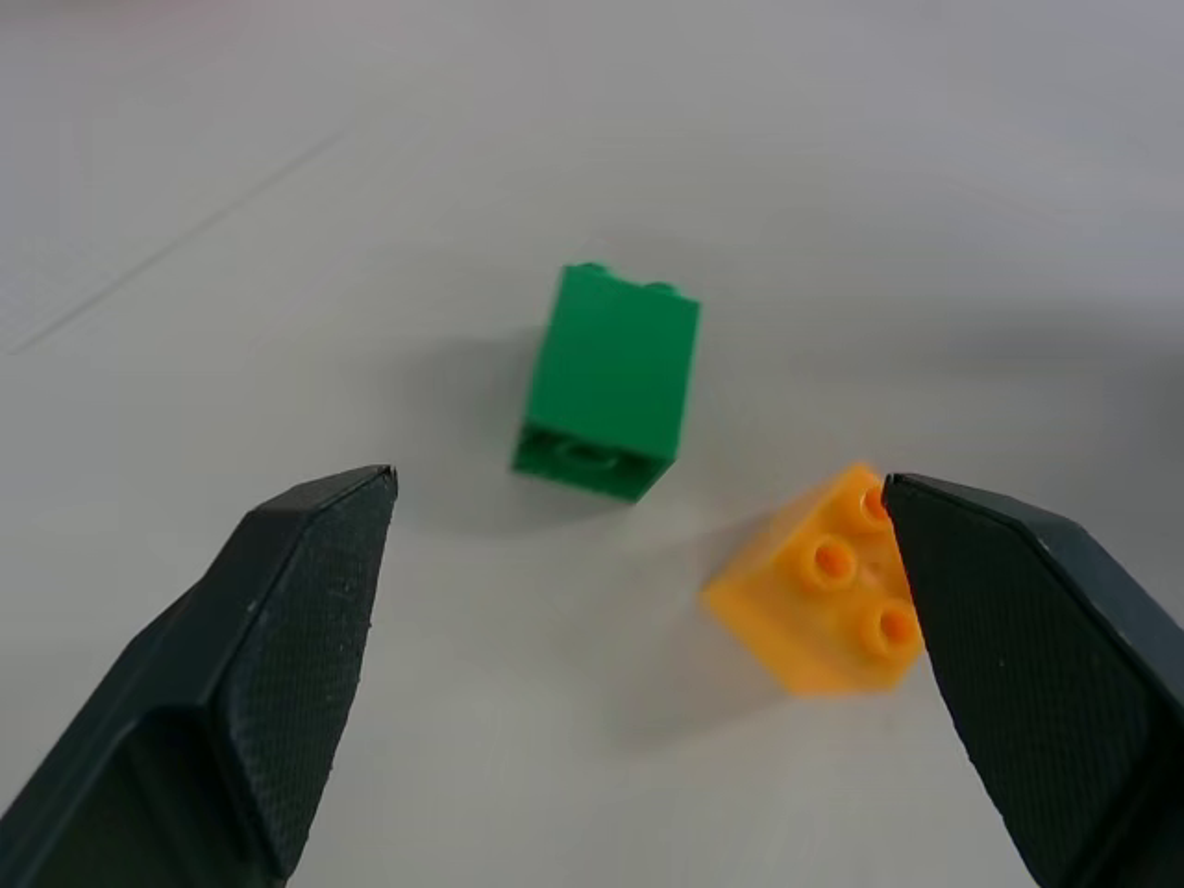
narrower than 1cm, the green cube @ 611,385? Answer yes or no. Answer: no
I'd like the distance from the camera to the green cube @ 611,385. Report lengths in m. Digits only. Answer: 0.147
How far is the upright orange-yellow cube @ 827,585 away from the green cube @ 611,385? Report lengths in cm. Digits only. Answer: 5.6
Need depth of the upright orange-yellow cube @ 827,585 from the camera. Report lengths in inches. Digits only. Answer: 5.2
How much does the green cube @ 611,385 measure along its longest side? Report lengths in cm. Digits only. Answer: 4.7
